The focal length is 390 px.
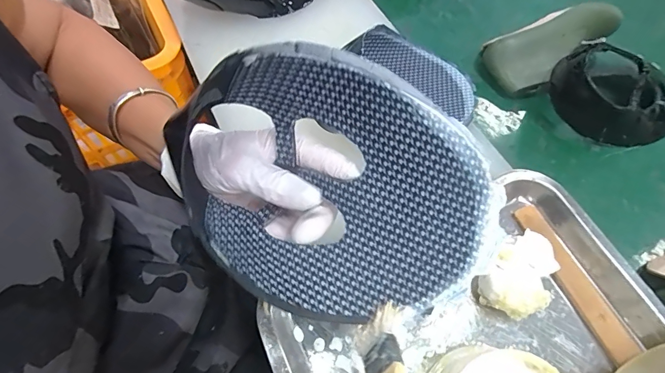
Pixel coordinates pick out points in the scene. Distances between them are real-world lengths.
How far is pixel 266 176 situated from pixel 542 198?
0.257 metres

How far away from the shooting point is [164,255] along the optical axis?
374mm

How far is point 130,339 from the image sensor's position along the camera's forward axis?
33.2cm

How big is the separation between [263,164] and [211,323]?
232mm

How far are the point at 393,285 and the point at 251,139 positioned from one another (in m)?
0.131

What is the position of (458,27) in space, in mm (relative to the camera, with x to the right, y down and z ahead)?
(178, -225, 549)

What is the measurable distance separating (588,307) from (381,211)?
20.9 centimetres

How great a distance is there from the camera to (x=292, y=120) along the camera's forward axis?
0.241 m

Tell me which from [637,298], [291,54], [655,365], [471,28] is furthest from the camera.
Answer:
[471,28]

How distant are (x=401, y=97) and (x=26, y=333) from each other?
0.245 m

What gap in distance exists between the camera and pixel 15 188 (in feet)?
0.740

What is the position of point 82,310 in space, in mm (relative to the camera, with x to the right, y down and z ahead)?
(-176, 88, 274)

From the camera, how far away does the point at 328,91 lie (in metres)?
0.221

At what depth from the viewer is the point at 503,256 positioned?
0.297 metres

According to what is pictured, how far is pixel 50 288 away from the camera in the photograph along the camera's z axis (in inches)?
9.39

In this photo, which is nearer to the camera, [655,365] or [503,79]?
[655,365]

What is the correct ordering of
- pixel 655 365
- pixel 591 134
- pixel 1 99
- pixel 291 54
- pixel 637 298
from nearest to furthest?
pixel 291 54
pixel 1 99
pixel 655 365
pixel 637 298
pixel 591 134

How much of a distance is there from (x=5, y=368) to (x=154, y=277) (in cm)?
15.3

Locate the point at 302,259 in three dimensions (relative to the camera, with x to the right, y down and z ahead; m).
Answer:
(-0.018, 0.045, 0.239)

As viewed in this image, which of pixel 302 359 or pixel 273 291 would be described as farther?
pixel 302 359

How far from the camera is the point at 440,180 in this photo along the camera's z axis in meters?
0.215

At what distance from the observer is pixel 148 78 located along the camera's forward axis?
33.3 cm

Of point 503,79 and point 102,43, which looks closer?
point 102,43
